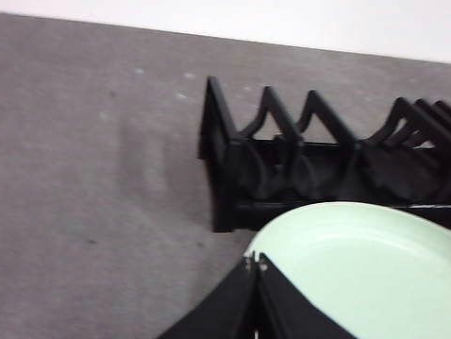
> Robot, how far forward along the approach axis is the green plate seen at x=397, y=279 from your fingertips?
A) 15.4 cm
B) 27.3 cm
A
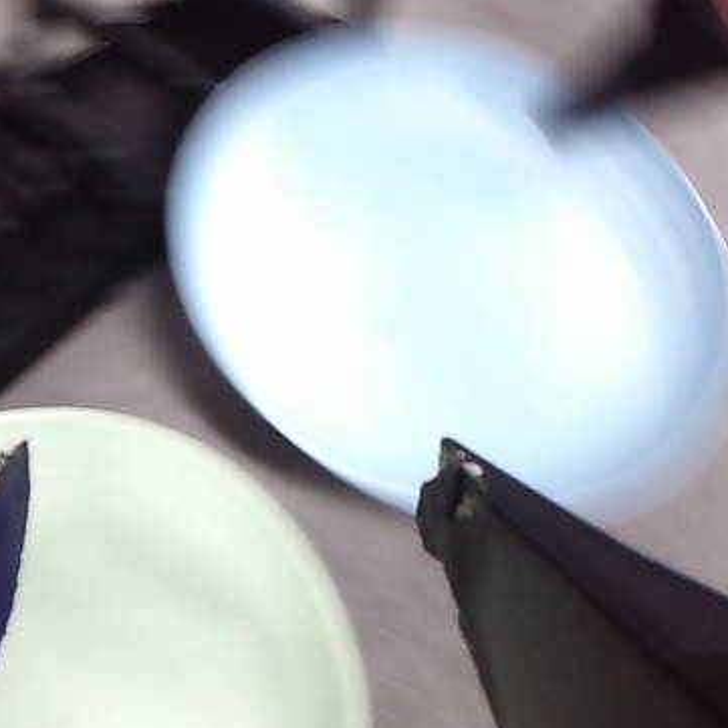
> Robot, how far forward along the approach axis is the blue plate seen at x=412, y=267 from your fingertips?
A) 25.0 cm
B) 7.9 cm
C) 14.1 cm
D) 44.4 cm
A
